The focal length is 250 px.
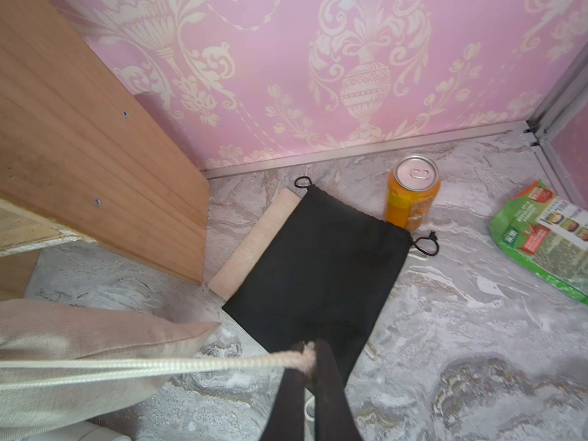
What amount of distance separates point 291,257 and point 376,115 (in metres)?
0.28

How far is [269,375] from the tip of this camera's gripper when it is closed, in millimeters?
307

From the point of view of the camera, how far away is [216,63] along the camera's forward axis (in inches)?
14.29

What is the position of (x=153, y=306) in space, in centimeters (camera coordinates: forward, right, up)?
(44.7, -24.3, -13.9)

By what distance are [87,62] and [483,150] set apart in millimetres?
587

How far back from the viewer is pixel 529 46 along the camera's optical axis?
335mm

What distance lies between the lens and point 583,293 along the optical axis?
0.30 m

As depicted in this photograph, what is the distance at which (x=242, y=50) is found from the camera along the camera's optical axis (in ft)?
1.13

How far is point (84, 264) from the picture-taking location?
522 mm

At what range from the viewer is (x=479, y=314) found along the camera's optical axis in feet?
1.07

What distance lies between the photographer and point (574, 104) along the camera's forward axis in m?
0.38

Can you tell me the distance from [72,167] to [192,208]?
0.20 meters

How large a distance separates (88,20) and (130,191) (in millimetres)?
208

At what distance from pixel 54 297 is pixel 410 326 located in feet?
2.12

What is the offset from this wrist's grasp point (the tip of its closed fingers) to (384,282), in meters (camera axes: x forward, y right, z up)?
(0.247, 0.123, -0.032)

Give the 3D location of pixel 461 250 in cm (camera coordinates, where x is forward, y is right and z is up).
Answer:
(36.4, 25.5, -4.2)

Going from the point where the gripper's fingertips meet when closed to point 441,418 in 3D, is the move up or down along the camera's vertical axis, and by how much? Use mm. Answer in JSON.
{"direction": "down", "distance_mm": 174}

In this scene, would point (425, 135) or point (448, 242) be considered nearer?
point (448, 242)

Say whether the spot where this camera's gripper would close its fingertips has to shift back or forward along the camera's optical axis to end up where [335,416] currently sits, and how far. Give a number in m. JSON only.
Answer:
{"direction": "back", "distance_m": 0.034}

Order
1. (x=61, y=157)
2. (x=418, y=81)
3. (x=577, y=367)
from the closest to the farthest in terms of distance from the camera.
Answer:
(x=61, y=157), (x=577, y=367), (x=418, y=81)

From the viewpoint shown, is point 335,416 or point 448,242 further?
point 448,242

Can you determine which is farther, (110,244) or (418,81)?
(418,81)

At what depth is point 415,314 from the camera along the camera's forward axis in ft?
1.13

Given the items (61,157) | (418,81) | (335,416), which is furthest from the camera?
(418,81)

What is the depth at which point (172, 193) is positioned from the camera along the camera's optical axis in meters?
0.41

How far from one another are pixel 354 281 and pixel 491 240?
8.54 inches

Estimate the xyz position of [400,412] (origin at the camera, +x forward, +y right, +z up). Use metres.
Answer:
(0.305, 0.134, -0.224)
